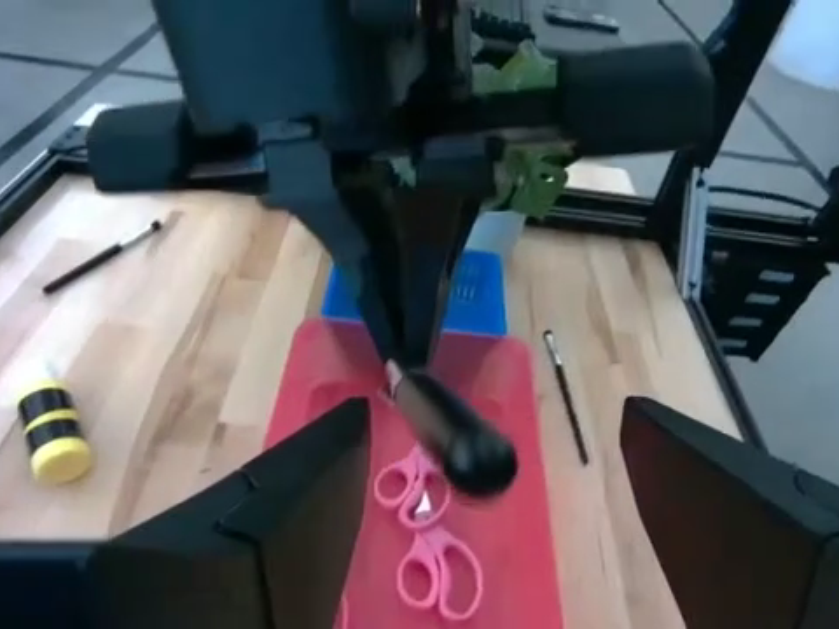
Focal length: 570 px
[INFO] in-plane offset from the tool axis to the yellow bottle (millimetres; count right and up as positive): -283, -149
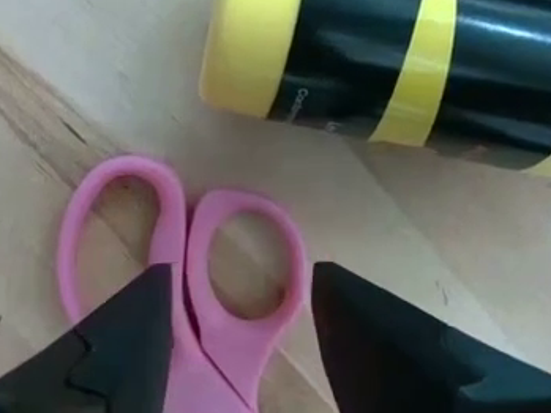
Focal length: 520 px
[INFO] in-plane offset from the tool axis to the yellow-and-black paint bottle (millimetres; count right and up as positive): +29, +49
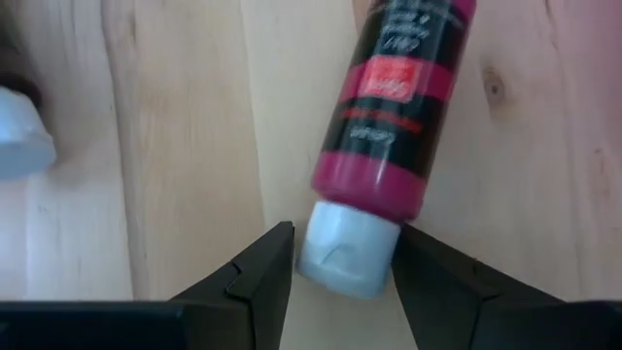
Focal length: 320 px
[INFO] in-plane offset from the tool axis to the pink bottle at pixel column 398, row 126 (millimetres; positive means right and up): +12, +40
